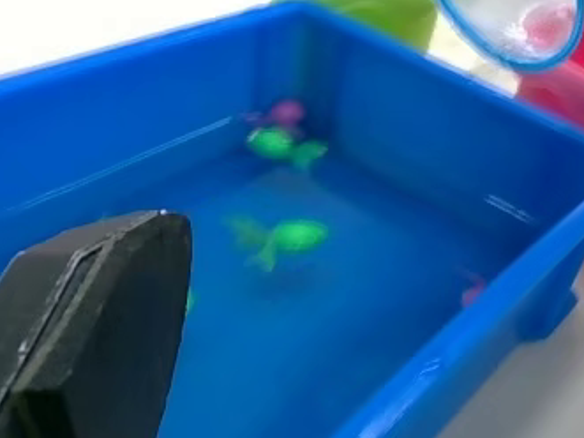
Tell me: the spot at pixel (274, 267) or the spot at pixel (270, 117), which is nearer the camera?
the spot at pixel (274, 267)
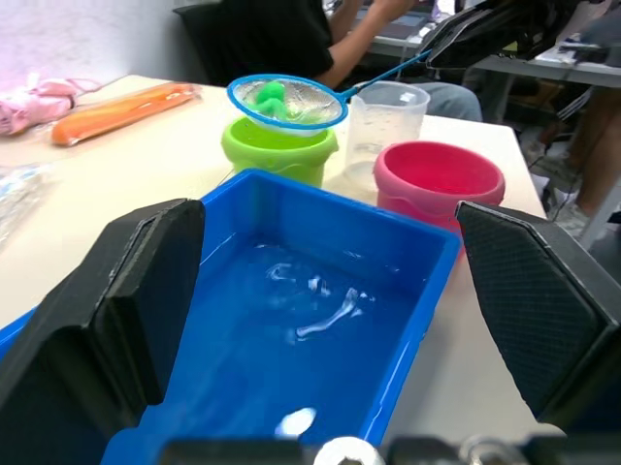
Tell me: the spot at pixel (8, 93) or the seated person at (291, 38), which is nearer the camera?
the spot at pixel (8, 93)
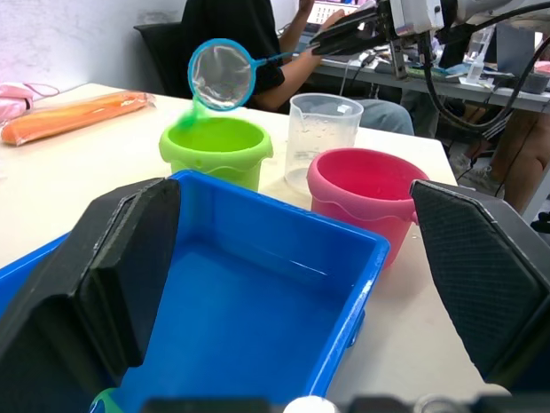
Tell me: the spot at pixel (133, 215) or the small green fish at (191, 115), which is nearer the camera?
the spot at pixel (133, 215)
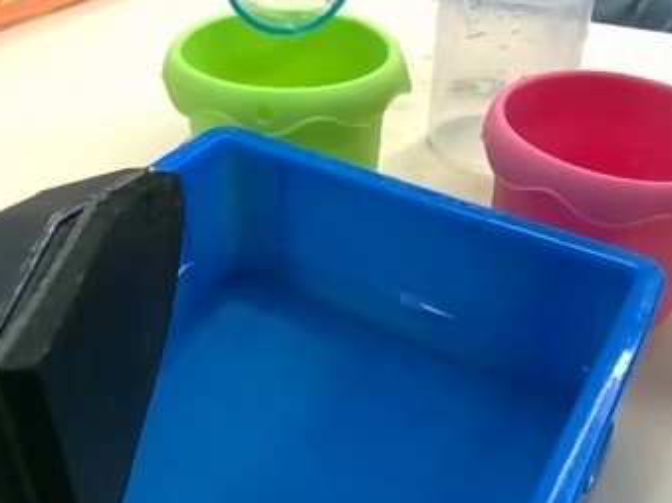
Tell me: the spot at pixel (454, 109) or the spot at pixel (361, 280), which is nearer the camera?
the spot at pixel (361, 280)
